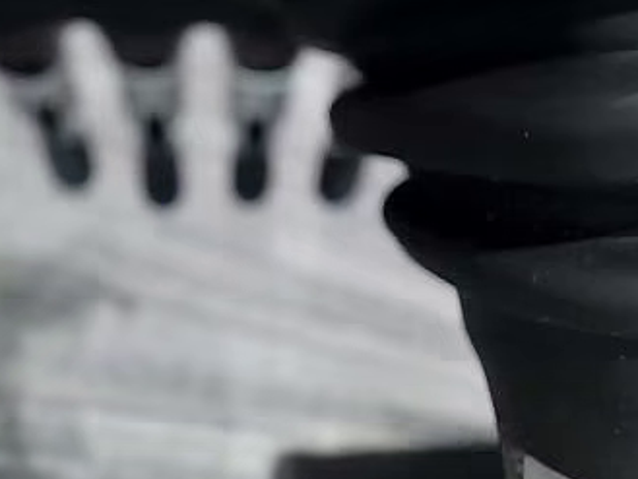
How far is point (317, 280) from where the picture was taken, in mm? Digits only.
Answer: 480
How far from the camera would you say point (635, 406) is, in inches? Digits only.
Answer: 3.5
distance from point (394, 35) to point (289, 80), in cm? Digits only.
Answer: 6.8
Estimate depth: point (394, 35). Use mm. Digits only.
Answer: 75
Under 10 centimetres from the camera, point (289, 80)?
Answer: No
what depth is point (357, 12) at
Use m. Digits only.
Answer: 0.075
